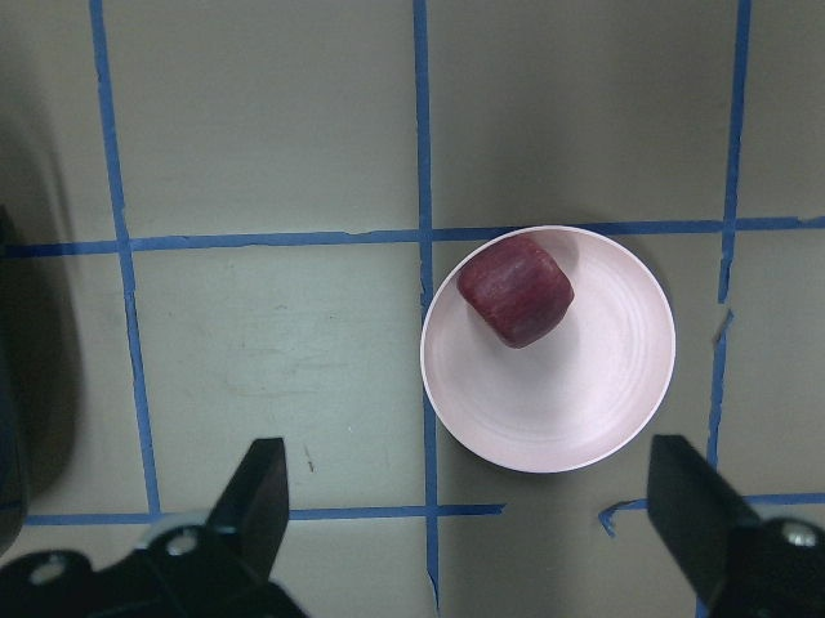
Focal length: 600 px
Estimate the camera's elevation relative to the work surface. It's 48 centimeters up.
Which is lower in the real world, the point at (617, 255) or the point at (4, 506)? It's the point at (617, 255).
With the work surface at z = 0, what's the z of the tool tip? The drop is 33 centimeters.
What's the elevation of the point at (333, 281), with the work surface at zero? It's 0 centimeters up.
